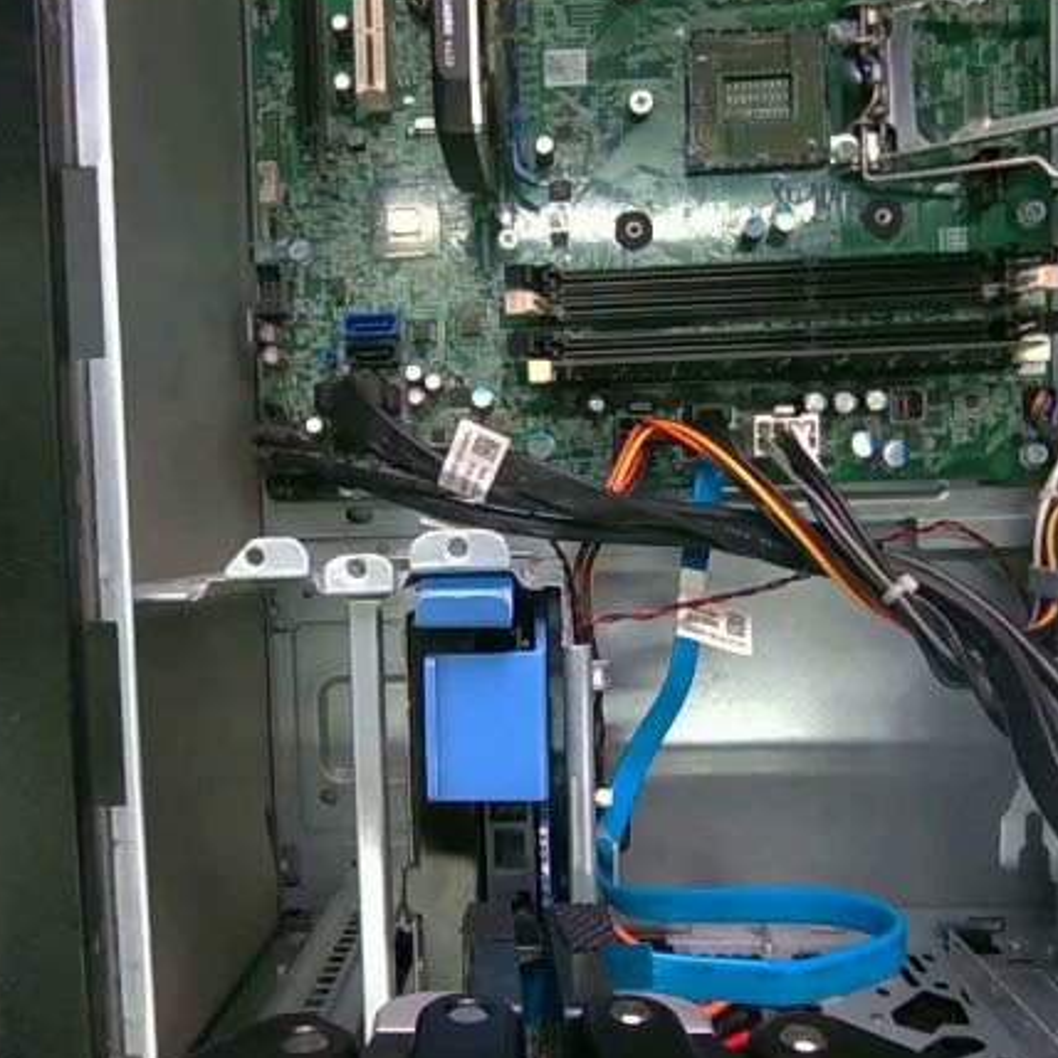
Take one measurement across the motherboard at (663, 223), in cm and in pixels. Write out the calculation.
Actual size ≈ 24.6 cm
Opposite edges: (255, 223), (1054, 223)
Size in pixels = 1054 - 255 = 799 px
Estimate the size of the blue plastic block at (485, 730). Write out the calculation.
Actual size ≈ 2.6 cm
Opposite edges: (485, 656), (485, 802)
Size in pixels = 802 - 656 = 146 px
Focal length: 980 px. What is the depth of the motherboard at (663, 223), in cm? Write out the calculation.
Depth = focal length × actual size / size in pixels = 980 × 24.6 / 799 = 30.2 cm
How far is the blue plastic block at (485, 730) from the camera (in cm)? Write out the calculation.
Depth = focal length × actual size / size in pixels = 980 × 2.6 / 146 = 17.5 cm
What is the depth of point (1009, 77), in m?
0.292
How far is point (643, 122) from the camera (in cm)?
30.3
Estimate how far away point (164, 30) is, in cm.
23.0
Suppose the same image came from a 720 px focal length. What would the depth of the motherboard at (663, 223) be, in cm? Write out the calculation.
Depth = focal length × actual size / size in pixels = 720 × 24.6 / 799 = 22.2 cm
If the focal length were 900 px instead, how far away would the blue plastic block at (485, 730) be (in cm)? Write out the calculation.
Depth = focal length × actual size / size in pixels = 900 × 2.6 / 146 = 16.0 cm
